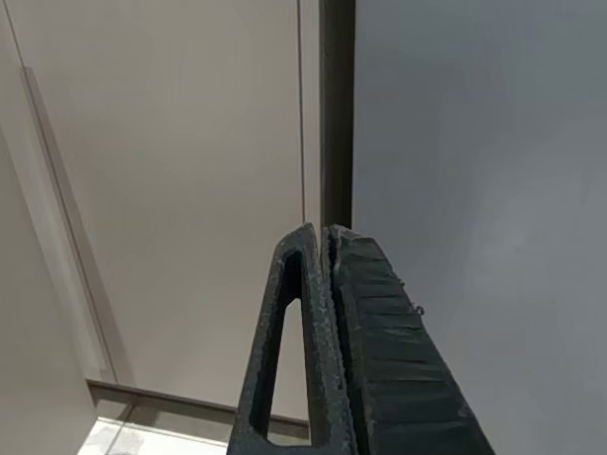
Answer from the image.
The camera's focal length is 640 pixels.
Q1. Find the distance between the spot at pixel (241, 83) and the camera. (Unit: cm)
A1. 63.3 centimetres

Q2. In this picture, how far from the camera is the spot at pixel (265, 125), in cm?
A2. 65.1 centimetres

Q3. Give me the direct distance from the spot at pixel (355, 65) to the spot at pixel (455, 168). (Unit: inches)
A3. 4.6 inches

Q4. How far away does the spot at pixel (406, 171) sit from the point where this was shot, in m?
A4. 0.557 metres

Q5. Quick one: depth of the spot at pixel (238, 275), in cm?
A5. 78.2 centimetres

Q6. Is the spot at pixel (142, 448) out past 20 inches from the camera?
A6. Yep

